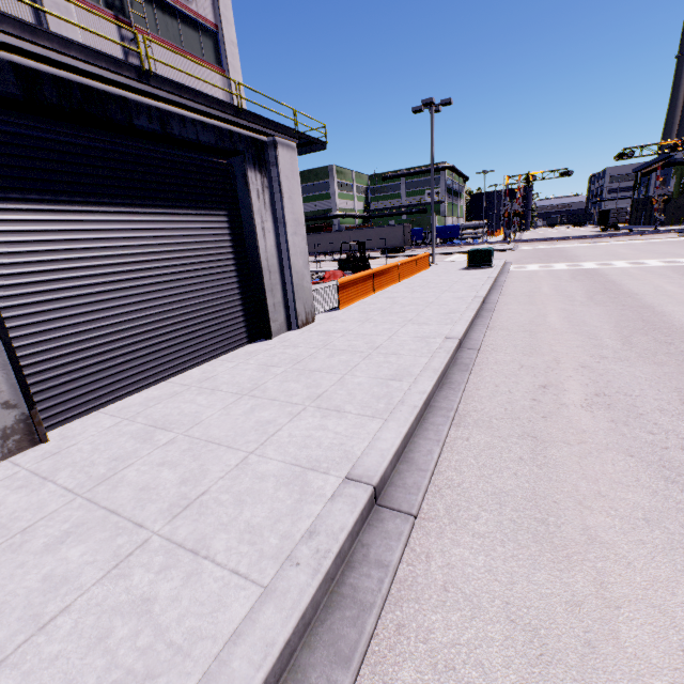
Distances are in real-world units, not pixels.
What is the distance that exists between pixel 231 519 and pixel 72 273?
15.0ft

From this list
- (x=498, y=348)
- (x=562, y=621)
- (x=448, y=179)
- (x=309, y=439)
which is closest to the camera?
(x=562, y=621)

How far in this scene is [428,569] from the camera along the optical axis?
2766 millimetres

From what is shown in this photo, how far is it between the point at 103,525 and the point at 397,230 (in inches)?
1705

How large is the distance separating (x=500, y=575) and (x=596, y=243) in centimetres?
4221

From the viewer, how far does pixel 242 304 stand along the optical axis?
27.5 feet

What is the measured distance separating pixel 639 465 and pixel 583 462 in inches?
21.2

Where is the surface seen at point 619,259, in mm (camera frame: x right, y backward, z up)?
(16865, -20797, 5037)

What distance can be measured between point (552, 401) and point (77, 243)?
7.60 m

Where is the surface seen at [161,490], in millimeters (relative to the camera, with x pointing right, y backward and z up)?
(-1881, -3572, -1546)

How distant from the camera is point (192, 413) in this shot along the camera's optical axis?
5227 mm

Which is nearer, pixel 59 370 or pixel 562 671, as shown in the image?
pixel 562 671

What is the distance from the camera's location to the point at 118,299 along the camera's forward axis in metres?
5.79

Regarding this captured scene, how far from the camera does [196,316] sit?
7207 mm

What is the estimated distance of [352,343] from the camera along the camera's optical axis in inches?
313

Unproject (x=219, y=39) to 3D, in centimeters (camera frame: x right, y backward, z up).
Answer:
(-598, -1670, 1480)

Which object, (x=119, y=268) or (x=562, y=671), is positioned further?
(x=119, y=268)

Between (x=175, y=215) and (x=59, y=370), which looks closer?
(x=59, y=370)

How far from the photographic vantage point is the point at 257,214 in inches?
324

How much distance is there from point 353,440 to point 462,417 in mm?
1795

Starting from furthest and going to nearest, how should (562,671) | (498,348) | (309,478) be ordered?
1. (498,348)
2. (309,478)
3. (562,671)

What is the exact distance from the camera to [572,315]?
9594mm

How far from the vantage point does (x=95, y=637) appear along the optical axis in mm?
2229
